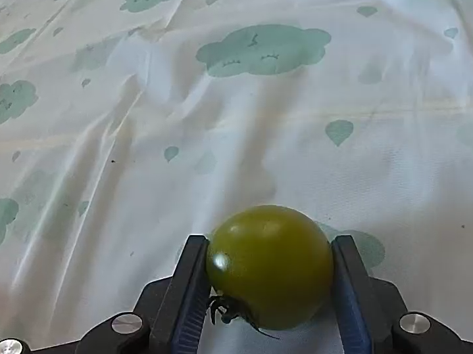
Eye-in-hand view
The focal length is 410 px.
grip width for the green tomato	0.034 m.
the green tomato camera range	0.099 m.
